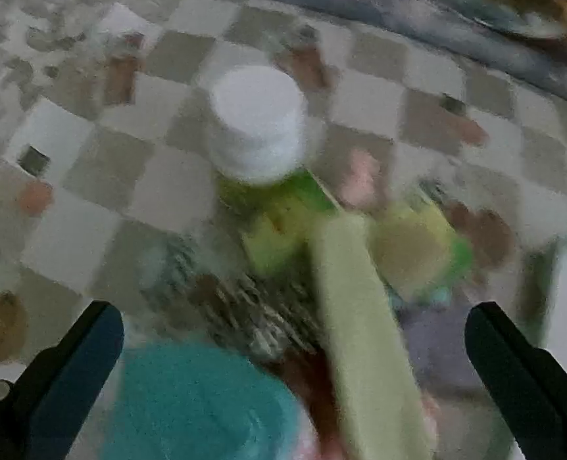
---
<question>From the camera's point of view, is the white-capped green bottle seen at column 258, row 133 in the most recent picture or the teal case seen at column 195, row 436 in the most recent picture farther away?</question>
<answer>It's the white-capped green bottle.</answer>
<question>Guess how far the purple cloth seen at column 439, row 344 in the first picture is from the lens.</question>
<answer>It's roughly 0.248 m from the lens.</answer>
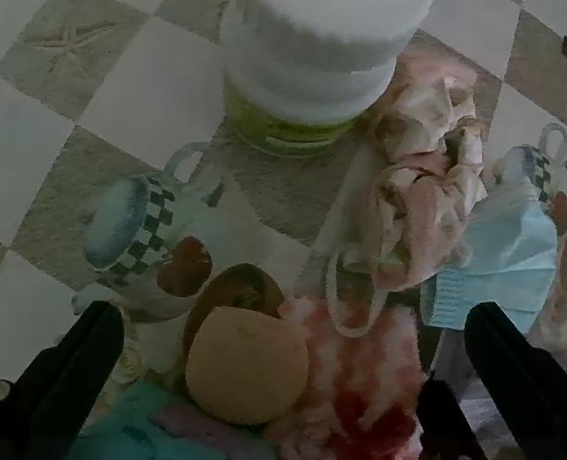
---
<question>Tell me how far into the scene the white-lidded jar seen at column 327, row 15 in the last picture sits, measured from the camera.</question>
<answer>Roughly 0.079 m.</answer>
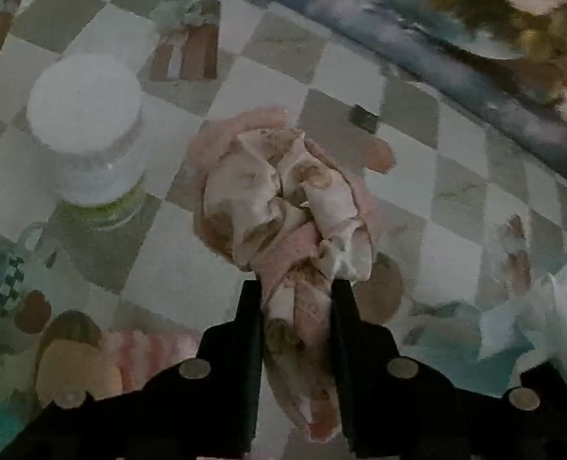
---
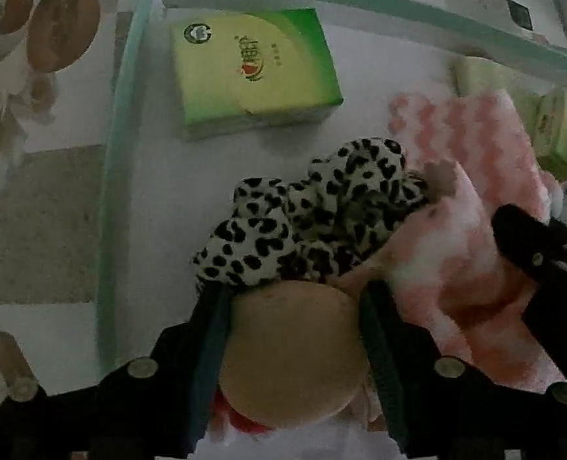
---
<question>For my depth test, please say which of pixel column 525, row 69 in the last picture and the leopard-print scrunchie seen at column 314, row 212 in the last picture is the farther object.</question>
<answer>Pixel column 525, row 69 in the last picture is farther.</answer>
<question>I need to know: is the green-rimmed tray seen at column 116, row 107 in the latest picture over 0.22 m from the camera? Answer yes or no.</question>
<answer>No</answer>
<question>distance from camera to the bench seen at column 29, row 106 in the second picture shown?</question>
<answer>Close to 0.163 m.</answer>
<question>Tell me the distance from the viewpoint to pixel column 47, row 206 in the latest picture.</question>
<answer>It's roughly 0.153 m from the lens.</answer>
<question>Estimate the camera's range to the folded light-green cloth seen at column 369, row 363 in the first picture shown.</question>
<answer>0.209 m from the camera.</answer>
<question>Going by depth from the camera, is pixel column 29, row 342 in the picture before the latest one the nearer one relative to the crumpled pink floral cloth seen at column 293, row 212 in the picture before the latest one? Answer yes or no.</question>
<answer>No</answer>
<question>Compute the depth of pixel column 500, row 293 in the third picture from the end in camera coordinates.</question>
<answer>I'd estimate 0.162 m.</answer>
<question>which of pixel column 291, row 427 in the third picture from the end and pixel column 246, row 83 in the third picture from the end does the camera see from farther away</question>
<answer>Probably pixel column 291, row 427 in the third picture from the end.</answer>
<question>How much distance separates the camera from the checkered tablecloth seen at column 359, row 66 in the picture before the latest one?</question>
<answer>The depth is 0.336 m.</answer>
